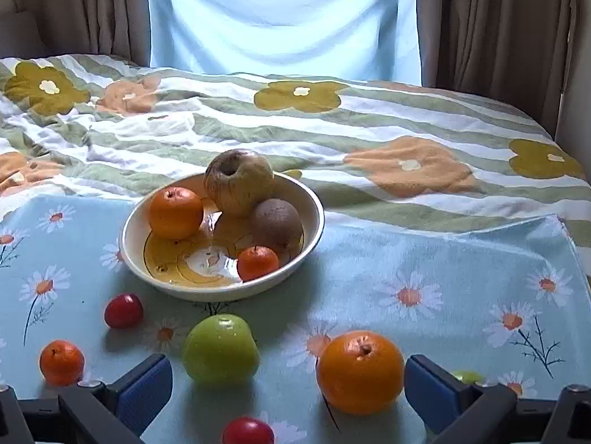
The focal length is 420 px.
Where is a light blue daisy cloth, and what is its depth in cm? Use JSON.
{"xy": [450, 275], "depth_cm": 37.8}
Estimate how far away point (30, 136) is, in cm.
105.1
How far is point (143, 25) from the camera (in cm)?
149.8
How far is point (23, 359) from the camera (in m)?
0.316
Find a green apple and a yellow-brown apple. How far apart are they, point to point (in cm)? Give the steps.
Green apple: at (221, 350), depth ≈ 27.4 cm
Yellow-brown apple: at (239, 182), depth ≈ 40.3 cm
Offset in the image plane ≈ 13.4 cm
Depth offset = 40.3 − 27.4 = 12.9 cm
Distance = √(offset in the image plane² + depth offset²) = √(13.4² + 12.9²) = 18.6 cm
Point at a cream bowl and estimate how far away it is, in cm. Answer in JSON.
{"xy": [315, 229], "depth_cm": 39.1}
